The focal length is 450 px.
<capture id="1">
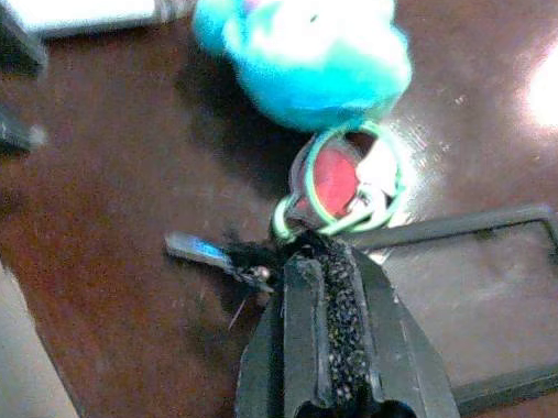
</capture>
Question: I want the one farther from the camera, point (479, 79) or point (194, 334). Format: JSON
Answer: {"estimate": "point (479, 79)"}

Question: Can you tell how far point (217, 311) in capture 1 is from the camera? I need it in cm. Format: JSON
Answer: {"estimate_cm": 14.8}

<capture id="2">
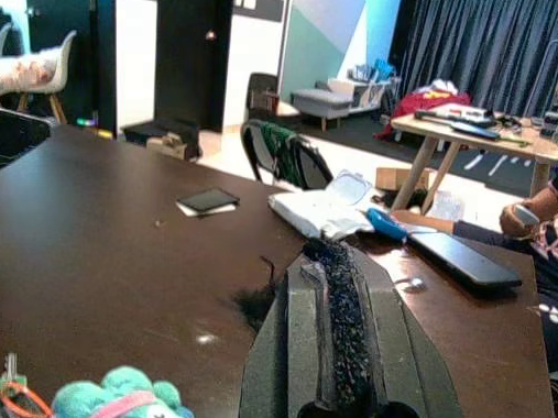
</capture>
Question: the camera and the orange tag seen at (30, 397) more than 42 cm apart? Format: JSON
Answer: {"estimate": false}

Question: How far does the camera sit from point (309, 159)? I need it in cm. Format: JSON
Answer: {"estimate_cm": 102.1}

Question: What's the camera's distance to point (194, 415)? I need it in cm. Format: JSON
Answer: {"estimate_cm": 32.1}

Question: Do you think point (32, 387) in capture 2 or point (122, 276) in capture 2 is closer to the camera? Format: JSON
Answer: {"estimate": "point (32, 387) in capture 2"}

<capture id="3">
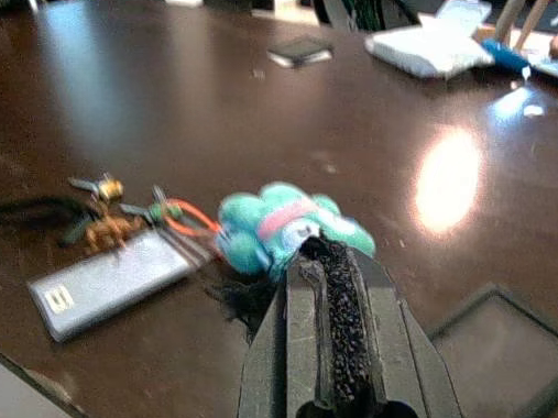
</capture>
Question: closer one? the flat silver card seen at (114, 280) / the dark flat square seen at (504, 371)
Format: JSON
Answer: {"estimate": "dark flat square"}

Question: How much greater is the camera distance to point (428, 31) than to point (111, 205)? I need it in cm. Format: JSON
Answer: {"estimate_cm": 26.3}

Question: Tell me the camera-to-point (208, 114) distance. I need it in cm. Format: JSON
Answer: {"estimate_cm": 47.3}

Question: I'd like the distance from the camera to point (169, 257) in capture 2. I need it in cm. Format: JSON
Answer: {"estimate_cm": 52.4}

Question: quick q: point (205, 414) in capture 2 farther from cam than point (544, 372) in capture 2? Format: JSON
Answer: {"estimate": false}

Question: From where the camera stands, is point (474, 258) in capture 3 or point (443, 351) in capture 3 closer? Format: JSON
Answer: {"estimate": "point (443, 351) in capture 3"}

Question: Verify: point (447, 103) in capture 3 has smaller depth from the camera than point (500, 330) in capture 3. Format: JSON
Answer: {"estimate": false}

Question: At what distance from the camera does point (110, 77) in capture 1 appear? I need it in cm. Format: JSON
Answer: {"estimate_cm": 18.5}

